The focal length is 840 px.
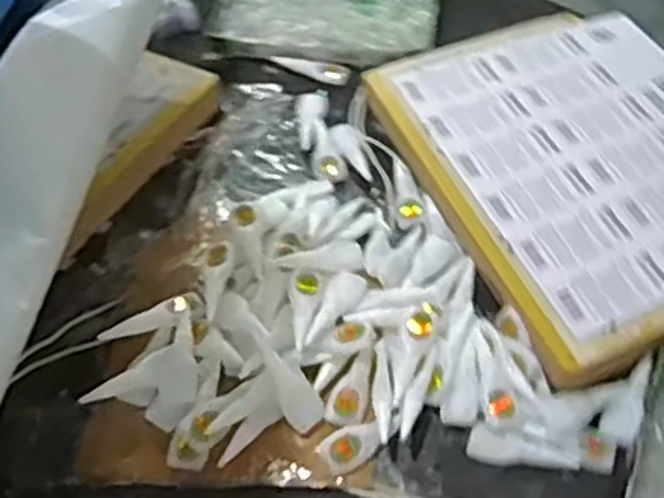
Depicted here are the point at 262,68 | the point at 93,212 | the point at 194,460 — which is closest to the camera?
the point at 194,460

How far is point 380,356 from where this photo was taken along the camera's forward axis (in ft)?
2.318

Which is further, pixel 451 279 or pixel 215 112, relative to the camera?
pixel 215 112

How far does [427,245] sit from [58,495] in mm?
356

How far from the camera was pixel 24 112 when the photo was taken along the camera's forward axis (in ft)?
2.187

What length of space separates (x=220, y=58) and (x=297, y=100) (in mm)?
111

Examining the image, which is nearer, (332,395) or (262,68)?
(332,395)

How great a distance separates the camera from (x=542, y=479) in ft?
2.106

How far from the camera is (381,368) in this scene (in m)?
0.700

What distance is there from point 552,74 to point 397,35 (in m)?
0.196

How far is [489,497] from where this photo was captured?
639mm

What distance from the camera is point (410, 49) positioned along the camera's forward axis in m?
0.952

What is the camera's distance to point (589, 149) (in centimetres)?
81.6

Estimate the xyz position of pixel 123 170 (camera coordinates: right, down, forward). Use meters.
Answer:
(-0.199, -0.079, 0.866)

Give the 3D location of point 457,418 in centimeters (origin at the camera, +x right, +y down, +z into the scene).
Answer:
(10.2, 13.5, 67.6)

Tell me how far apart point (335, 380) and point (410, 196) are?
0.220 m

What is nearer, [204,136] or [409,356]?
[409,356]

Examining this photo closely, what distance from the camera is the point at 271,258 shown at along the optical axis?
2.505 feet

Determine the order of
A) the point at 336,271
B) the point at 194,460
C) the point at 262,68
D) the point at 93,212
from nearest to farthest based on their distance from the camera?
1. the point at 194,460
2. the point at 336,271
3. the point at 93,212
4. the point at 262,68

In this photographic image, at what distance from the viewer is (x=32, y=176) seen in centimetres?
65.2

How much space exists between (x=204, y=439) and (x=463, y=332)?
0.718ft

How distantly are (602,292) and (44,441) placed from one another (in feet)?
1.520

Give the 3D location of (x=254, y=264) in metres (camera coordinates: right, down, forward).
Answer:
(-0.064, 0.012, 0.762)
